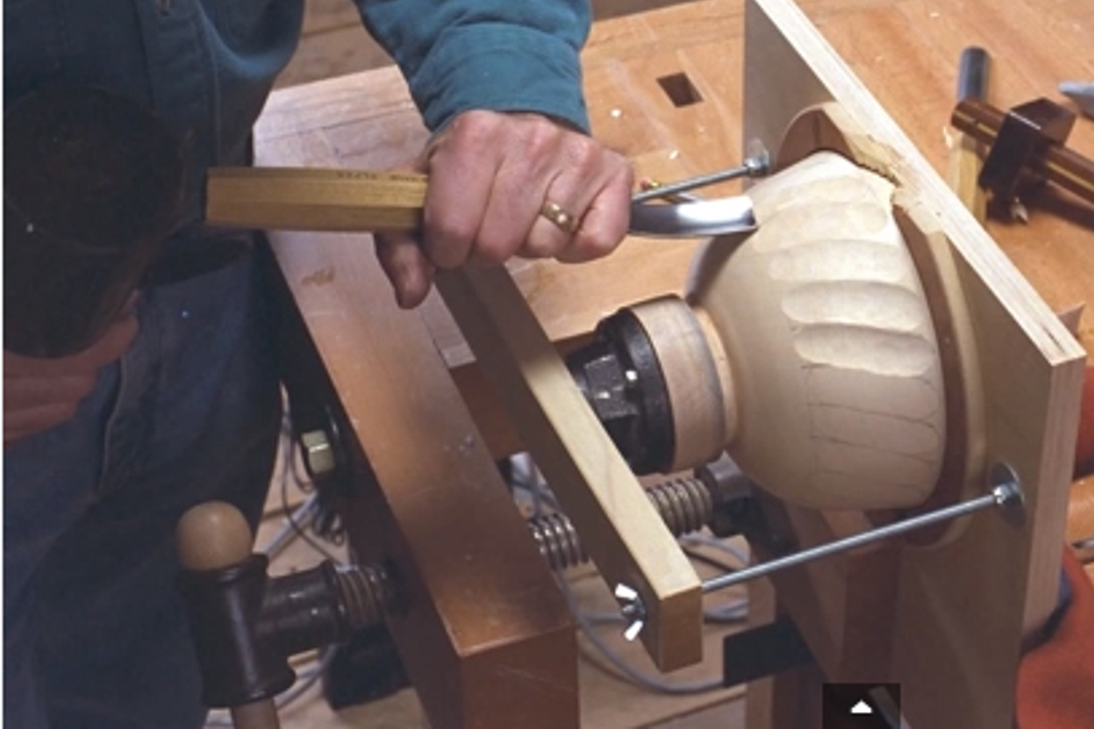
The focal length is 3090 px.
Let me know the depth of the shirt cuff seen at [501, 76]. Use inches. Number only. 59.7
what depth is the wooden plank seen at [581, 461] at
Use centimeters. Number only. 137.6
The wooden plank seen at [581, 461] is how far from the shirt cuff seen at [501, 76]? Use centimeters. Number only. 23.4
